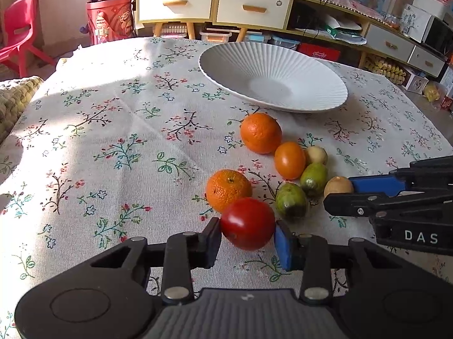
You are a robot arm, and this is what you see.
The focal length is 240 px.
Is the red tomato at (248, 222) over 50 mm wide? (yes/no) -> no
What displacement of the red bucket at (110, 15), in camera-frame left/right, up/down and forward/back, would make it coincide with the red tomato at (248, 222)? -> 674 mm to the right; 793 mm down; 694 mm back
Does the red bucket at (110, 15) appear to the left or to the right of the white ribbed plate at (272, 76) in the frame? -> left
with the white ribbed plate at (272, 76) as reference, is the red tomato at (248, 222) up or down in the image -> down
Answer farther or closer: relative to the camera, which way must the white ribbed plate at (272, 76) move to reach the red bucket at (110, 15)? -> farther
